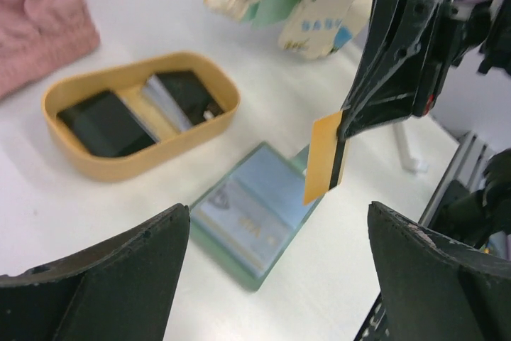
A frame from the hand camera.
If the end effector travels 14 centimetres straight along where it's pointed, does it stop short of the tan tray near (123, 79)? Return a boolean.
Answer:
true
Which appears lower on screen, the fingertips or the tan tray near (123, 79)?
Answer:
In the frame, the fingertips appear lower than the tan tray near (123, 79).
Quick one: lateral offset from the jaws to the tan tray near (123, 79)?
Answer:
It comes to 165 millimetres to the left.
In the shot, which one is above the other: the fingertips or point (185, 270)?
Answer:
In the shot, the fingertips are above point (185, 270).
